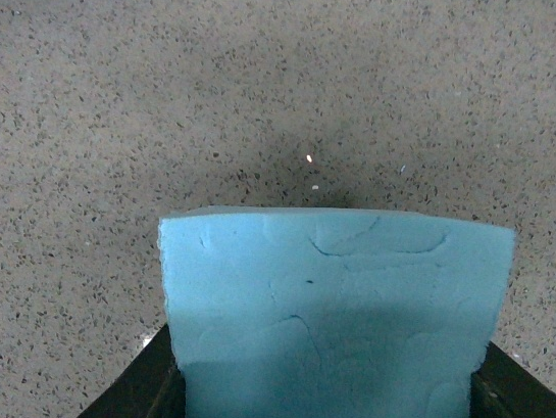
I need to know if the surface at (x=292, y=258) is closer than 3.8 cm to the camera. No.
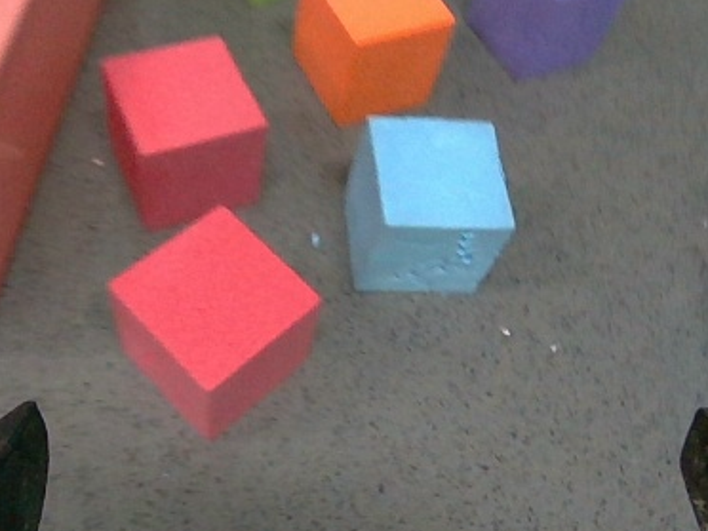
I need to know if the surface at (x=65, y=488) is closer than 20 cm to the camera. No.
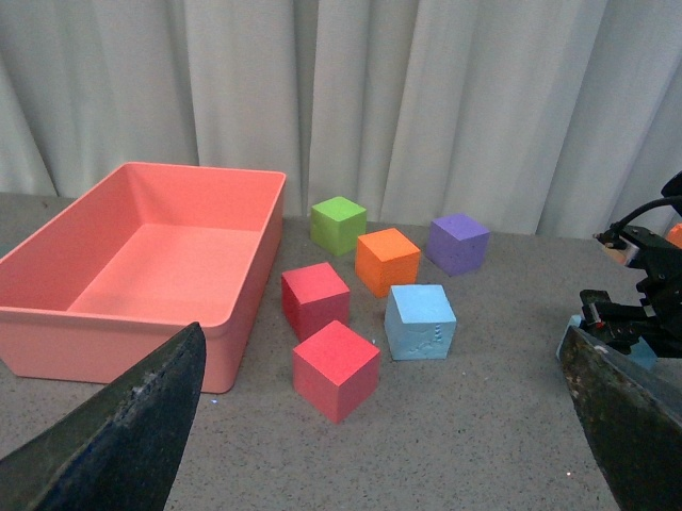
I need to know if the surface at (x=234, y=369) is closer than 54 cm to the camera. Yes.
